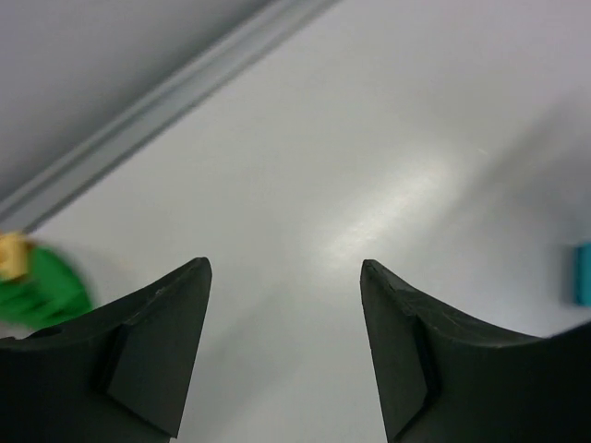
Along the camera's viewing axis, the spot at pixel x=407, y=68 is 395 millimeters out.
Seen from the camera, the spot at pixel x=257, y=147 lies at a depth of 375 millimeters.
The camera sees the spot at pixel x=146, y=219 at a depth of 360 millimeters.
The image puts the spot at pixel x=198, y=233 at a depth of 360 millimeters.
